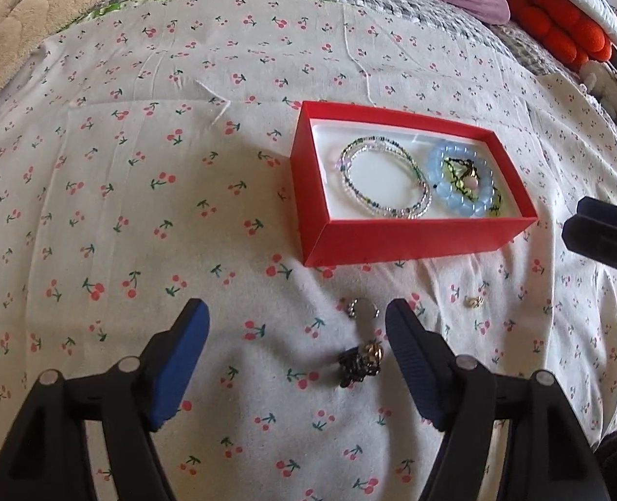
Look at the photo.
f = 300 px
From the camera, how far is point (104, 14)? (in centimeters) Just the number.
22.2
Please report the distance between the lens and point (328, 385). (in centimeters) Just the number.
16.4
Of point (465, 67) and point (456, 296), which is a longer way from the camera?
point (465, 67)
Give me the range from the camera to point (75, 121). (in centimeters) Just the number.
19.3
